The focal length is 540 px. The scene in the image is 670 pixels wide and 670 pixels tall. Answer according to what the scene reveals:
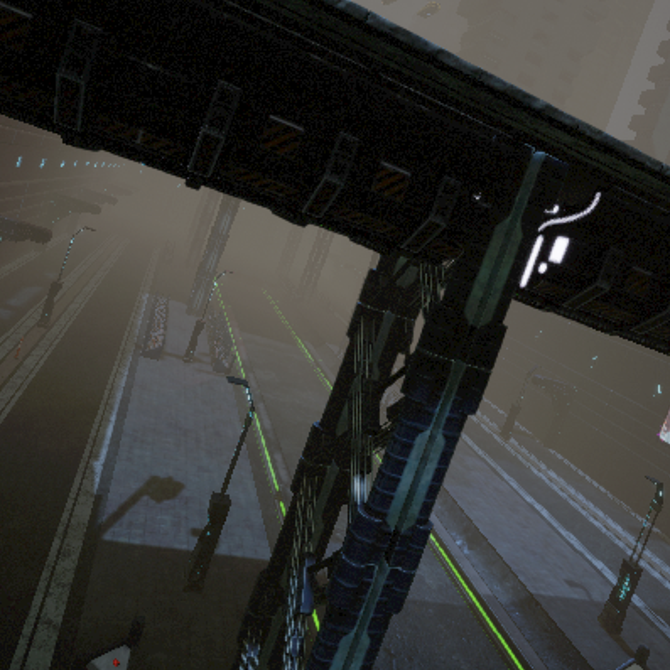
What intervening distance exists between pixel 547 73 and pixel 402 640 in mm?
73246

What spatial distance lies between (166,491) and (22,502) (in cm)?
423

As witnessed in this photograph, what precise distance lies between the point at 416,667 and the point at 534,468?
20.7 meters

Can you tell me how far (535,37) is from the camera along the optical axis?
6749 centimetres

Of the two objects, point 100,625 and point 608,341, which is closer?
point 100,625

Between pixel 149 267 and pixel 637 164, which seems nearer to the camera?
pixel 637 164

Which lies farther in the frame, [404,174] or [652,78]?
[652,78]

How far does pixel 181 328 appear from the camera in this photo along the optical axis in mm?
37310

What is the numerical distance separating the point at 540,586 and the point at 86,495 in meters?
16.5

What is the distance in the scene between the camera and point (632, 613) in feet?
72.8

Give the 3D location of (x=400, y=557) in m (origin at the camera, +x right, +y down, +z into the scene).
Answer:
(0.94, 2.99, 7.97)

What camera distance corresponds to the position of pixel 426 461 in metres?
7.65

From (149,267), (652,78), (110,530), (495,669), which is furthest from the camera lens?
(652,78)

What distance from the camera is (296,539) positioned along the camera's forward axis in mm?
9767

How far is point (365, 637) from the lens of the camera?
8177 millimetres

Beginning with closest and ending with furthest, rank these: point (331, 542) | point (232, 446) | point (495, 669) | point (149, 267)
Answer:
point (495, 669) → point (331, 542) → point (232, 446) → point (149, 267)

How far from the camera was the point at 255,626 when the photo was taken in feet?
35.3

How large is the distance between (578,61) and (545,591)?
73136 millimetres

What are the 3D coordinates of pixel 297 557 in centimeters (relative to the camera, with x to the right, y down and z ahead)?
(-58, 353, 947)

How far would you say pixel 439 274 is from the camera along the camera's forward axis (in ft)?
25.3

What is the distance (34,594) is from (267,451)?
1264 centimetres

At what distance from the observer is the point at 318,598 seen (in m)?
10.2

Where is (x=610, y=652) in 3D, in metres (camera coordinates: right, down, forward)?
(9.16, 10.26, 19.26)
